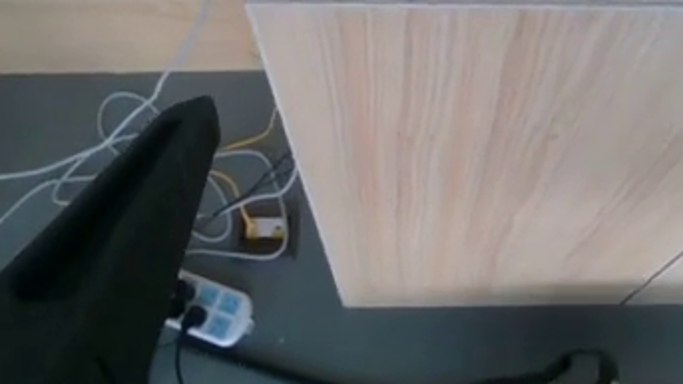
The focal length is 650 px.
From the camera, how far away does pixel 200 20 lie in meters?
1.09

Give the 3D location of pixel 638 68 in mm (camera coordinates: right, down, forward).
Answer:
(203, -84, 428)

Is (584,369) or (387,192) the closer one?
(387,192)

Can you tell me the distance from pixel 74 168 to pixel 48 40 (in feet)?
0.72

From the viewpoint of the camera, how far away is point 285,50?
0.43 m

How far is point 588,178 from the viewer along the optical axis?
0.59 metres

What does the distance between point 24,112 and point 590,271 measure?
977 mm

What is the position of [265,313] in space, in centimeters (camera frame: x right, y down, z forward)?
(-11.2, 18.6, 107.1)

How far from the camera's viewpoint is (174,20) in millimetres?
1098

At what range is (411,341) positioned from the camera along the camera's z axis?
1.04m

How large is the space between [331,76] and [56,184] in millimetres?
843

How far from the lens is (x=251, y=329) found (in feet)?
3.50

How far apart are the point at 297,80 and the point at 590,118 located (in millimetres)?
224

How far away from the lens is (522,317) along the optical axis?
1034 mm

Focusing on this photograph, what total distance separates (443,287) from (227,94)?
0.53 metres

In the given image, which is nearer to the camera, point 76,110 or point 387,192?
point 387,192

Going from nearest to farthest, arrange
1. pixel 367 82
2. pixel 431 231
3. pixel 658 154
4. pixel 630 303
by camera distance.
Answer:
pixel 367 82 < pixel 658 154 < pixel 431 231 < pixel 630 303

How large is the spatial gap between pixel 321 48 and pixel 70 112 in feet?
2.96

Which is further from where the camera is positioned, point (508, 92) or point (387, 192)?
point (387, 192)

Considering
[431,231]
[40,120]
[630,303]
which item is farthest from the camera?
[40,120]

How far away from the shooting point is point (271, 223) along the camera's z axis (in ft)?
3.62

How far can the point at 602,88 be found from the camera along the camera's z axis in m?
0.45

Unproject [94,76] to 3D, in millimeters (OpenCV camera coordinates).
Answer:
(-432, -208, 1234)
